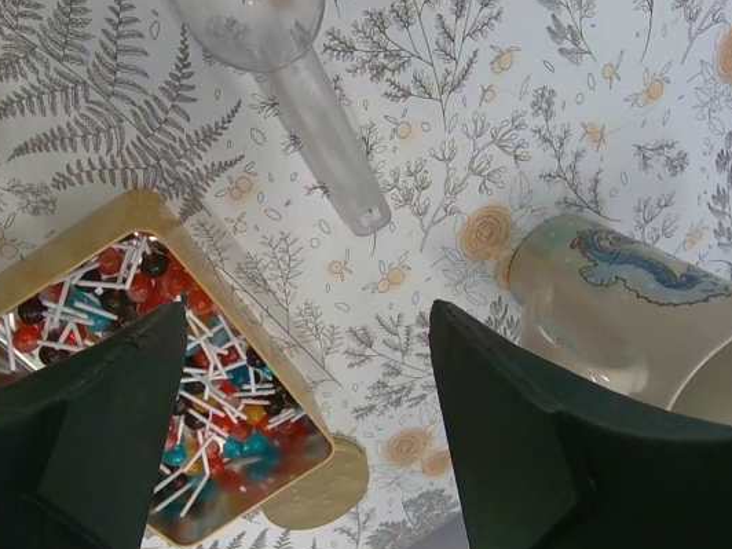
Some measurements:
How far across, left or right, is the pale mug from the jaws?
Right: 160 millimetres.
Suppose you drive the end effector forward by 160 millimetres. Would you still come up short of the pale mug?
No.
